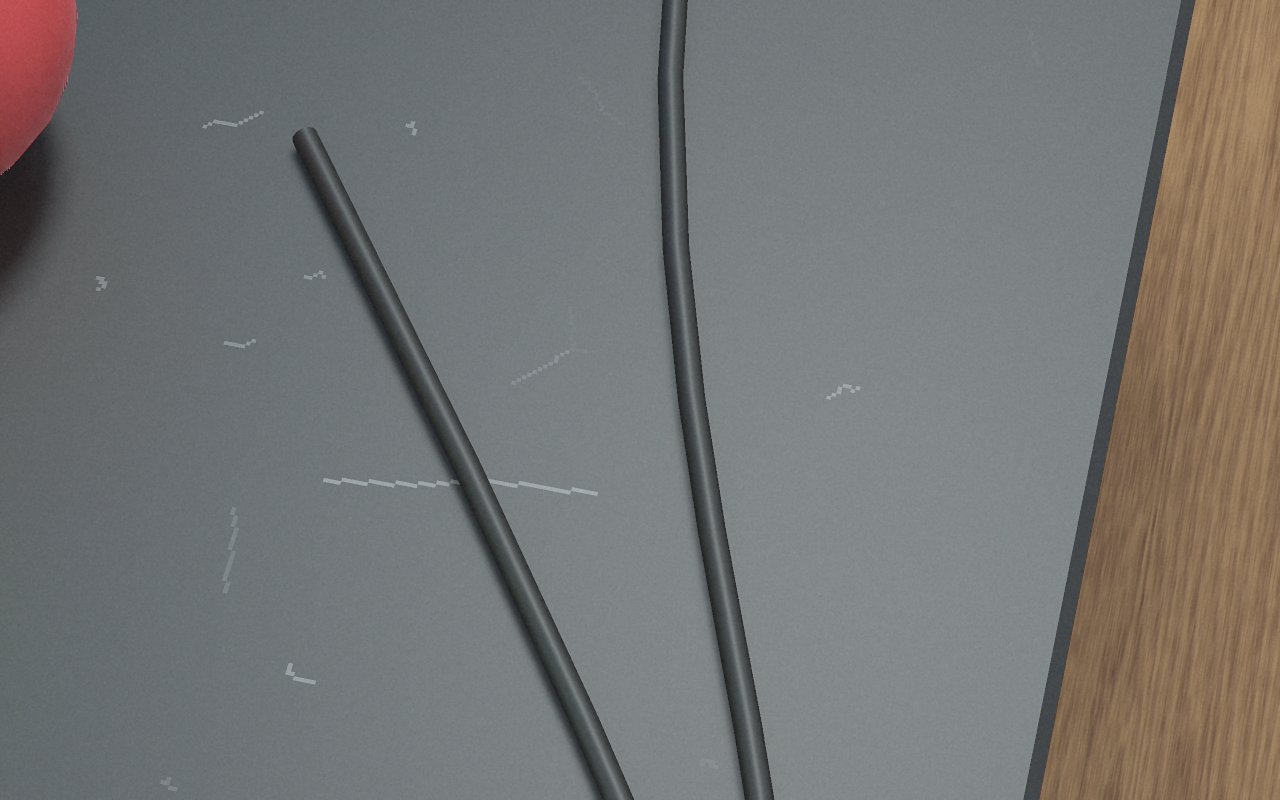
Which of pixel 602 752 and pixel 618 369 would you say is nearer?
pixel 602 752

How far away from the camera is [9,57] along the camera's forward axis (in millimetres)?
613

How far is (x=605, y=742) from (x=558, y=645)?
0.017 m

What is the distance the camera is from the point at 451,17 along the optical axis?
0.667 meters

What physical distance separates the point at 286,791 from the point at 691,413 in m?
0.084

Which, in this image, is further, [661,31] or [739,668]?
[661,31]

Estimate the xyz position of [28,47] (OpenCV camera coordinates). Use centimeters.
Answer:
(-9.0, -5.2, 61.6)

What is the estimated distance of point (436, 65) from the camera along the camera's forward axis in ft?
2.172

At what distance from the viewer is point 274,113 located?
2.154 ft

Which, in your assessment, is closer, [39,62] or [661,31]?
[39,62]

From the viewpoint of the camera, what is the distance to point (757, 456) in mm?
621

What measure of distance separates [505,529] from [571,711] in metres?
0.032

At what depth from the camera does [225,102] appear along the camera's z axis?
658 millimetres

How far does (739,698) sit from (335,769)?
0.058 metres

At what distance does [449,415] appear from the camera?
24.43 inches

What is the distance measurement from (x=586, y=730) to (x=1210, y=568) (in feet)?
2.837

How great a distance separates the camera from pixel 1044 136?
65.5 cm

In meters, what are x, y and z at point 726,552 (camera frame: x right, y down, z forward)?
(0.013, 0.022, 0.608)

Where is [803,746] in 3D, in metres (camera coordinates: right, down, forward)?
(0.023, 0.049, 0.594)

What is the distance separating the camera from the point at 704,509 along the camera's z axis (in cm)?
61.2

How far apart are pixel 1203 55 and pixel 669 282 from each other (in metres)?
0.949
